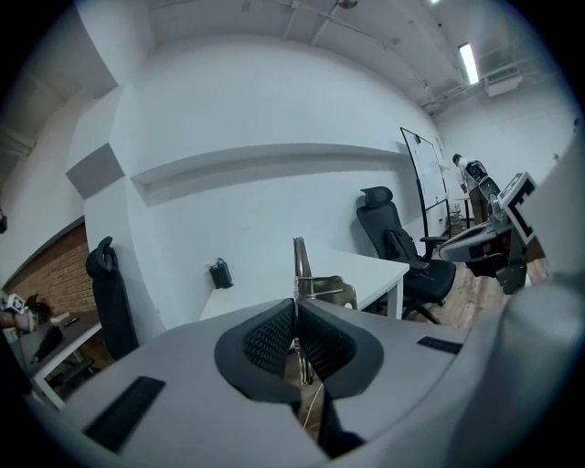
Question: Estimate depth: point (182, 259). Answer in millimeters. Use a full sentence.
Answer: Seen from the camera, point (182, 259) lies at a depth of 733 mm.

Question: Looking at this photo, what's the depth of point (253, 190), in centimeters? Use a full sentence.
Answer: Measured from the camera, point (253, 190) is 89.6 cm away.

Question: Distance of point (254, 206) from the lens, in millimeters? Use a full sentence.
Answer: Point (254, 206) lies at roughly 899 mm from the camera.

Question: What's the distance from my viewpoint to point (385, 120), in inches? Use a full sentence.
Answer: From where the picture was taken, point (385, 120) is about 48.7 in away.

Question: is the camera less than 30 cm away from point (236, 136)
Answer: No

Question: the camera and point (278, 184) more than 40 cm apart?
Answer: Yes

